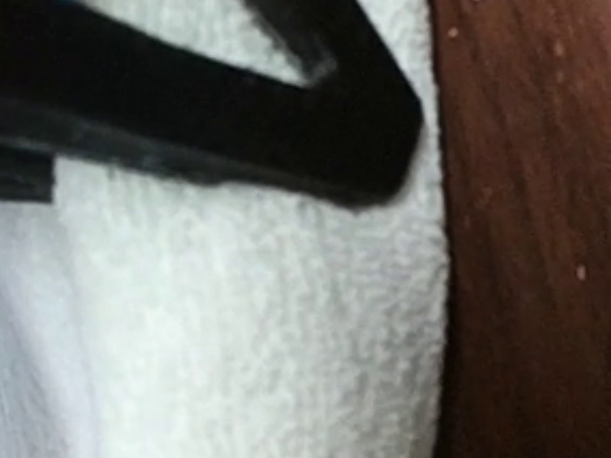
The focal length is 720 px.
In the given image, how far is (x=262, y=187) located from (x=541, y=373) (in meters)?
0.043

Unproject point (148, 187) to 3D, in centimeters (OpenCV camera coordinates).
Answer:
(-1.7, -0.5, 7.7)

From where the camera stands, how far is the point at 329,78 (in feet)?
0.265

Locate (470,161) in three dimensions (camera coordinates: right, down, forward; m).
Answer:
(0.022, -0.009, 0.095)

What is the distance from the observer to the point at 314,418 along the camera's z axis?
7.7 cm

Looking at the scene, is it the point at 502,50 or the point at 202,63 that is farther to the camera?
the point at 502,50

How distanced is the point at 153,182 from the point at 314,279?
2.0cm

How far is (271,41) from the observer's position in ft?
0.270

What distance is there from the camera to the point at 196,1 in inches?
3.19

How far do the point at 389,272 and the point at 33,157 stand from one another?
4.5 cm

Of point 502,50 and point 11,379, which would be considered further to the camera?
point 11,379

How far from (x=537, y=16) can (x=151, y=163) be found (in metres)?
0.054

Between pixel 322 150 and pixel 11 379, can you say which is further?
pixel 11 379

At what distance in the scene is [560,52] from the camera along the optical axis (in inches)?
3.41

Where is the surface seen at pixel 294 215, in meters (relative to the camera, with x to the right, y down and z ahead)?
(-0.001, -0.002, 0.079)

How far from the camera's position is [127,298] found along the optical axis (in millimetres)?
78

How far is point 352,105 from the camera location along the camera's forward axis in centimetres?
8.3

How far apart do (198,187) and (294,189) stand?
0.034 ft

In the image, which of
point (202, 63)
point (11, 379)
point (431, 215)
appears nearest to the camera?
point (202, 63)

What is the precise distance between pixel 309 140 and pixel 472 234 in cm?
3.0

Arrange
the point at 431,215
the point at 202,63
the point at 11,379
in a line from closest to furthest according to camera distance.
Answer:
the point at 202,63 → the point at 431,215 → the point at 11,379

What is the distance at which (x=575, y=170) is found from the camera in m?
0.086

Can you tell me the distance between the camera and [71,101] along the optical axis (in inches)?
2.30
